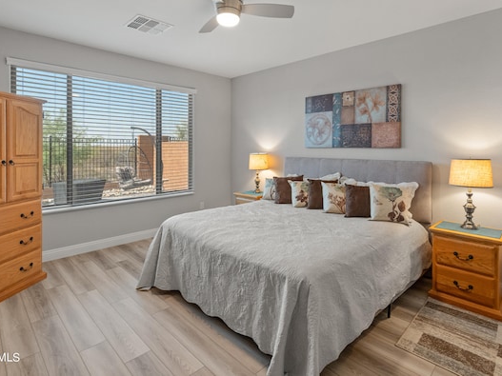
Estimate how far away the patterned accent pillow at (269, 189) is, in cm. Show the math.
Edges: (269, 178), (267, 199)
Physical size ≈ 30.0 cm
Apparent size = √((269 - 267)² + (199 - 178)²) = 21 px
Focal length ≈ 300 px
Distance = focal length · physical size / apparent size = 300 · 30.0 / 21 = 428.6 cm
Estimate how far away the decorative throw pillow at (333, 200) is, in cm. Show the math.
Edges: (333, 182), (333, 213)
Physical size ≈ 33.4 cm
Apparent size = 213 - 182 = 31 px
Distance = focal length · physical size / apparent size = 300 · 33.4 / 31 = 323.2 cm
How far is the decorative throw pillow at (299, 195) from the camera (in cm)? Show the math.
Edges: (298, 180), (298, 207)
Physical size ≈ 32.1 cm
Apparent size = 207 - 180 = 27 px
Distance = focal length · physical size / apparent size = 300 · 32.1 / 27 = 356.7 cm
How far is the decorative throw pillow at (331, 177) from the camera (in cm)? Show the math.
Edges: (319, 179), (341, 174)
Physical size ≈ 27.5 cm
Apparent size = √((341 - 319)² + (179 - 174)²) = 23 px
Distance = focal length · physical size / apparent size = 300 · 27.5 / 23 = 358.7 cm
